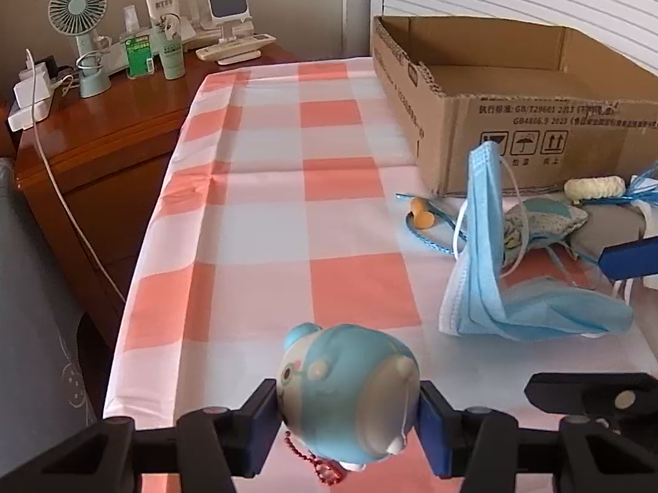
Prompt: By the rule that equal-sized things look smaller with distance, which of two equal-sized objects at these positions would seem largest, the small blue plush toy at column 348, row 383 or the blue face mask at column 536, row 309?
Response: the small blue plush toy

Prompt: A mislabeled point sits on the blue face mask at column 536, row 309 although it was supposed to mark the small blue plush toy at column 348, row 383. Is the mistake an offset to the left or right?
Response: right

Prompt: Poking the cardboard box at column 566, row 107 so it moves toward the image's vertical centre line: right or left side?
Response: right

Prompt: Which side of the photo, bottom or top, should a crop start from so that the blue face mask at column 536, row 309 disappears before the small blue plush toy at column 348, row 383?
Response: top

